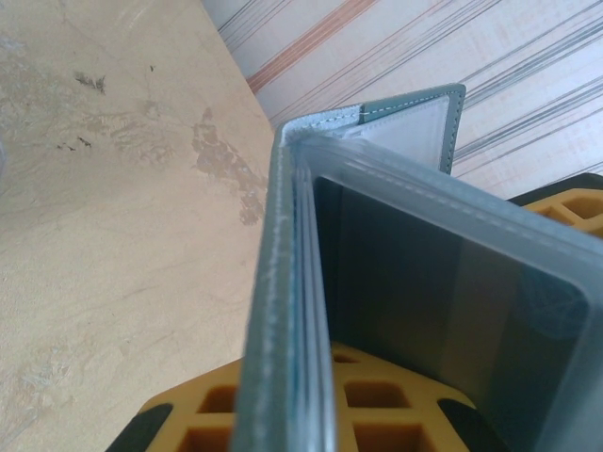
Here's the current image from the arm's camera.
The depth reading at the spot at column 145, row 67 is 0.43 meters.
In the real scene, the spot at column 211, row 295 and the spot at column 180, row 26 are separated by 0.40 meters, point to point.
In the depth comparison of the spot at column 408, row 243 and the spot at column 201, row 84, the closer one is the spot at column 408, row 243.
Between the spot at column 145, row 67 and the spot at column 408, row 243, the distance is 0.45 meters.
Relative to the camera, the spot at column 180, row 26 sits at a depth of 0.53 meters.
